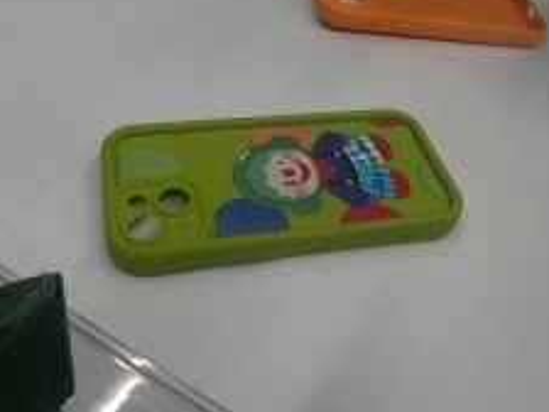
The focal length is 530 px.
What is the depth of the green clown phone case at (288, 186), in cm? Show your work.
Real span ~ 14.9 cm
Opposite edges: (103, 203), (447, 172)
Span in the image = sqrt((447 - 103)**2 + (203 - 172)**2) = 345 px
Distance from the camera = focal length * real span / span in the image = 530 * 14.9 / 345 = 22.9 cm
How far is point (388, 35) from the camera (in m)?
0.336
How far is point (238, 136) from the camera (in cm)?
24.2
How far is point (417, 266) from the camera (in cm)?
22.1
